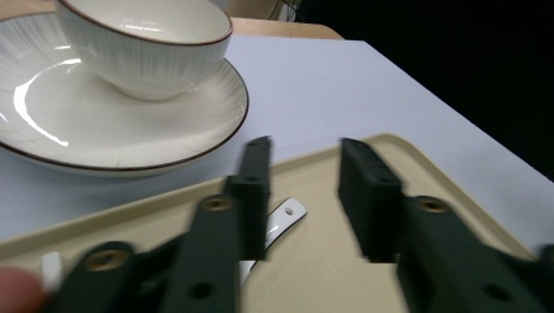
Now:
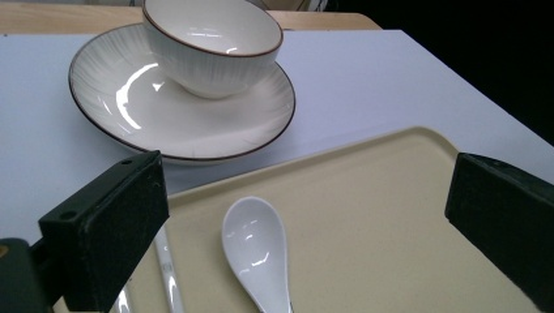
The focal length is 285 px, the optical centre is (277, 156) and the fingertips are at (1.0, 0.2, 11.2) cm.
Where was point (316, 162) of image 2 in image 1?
[272, 173]
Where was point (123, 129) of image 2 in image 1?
[21, 134]
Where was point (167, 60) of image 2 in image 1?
[87, 52]
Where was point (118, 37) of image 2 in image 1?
[30, 24]
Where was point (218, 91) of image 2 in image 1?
[155, 90]
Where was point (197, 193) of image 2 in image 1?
[116, 213]
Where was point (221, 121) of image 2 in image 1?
[159, 127]
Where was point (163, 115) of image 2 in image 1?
[84, 119]
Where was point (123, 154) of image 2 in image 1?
[21, 166]
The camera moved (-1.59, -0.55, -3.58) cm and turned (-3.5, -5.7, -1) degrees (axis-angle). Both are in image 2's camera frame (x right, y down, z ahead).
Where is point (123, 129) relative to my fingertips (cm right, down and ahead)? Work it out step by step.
Same point in image 1: (21, 134)
Lens distortion: small
With the camera's turn undone = (21, 134) rotated by (3.5, 5.7, 1) degrees = (67, 115)
Disparity in x = 67 - 123 = -56 px
Pixels from centre = 67 - 277 = -210 px
Depth = (focal length × move right - pixels from centre × move ahead) / disparity = (285 × (-1.59) - (-210) × (-3.58)) / (-56) = (-453.15 - 751.8) / (-56) = -1204.95 / (-56) = 21.5 cm
Right of the camera = (x - centre x) × depth / focal length = (123 - 277) × 21.5 / 285 = -11.6 cm
Down from the camera = (y - centre y) × depth / focal length = (129 - 156) × 21.5 / 285 = -2.0 cm
Offset = (right, down, depth) - fingertips = (-11.6, -2.0, 21.5) - (1.0, 0.2, 11.2) = (-12.6, -2.2, 10.3) cm
Between the fingers? no
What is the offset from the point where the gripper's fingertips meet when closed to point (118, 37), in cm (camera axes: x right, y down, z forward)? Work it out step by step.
Same point in image 1: (30, 24)
Lens distortion: small
With the camera's turn undone = (30, 24) rotated by (3.5, 5.7, 1) degrees = (72, 9)
Disparity in x = 72 - 118 = -46 px
Pixels from centre = 72 - 277 = -205 px
Depth = (focal length × move right - pixels from centre × move ahead) / disparity = (285 × (-1.59) - (-205) × (-3.58)) / (-46) = (-453.15 - 733.9) / (-46) = -1187.05 / (-46) = 25.8 cm
Right of the camera ≈ -14.5 cm
Down from the camera ≈ -11.0 cm
Offset = (right, down, depth) - fingertips = (-14.5, -11.0, 25.8) - (1.0, 0.2, 11.2) = (-15.5, -11.2, 14.6) cm
Between the fingers? no
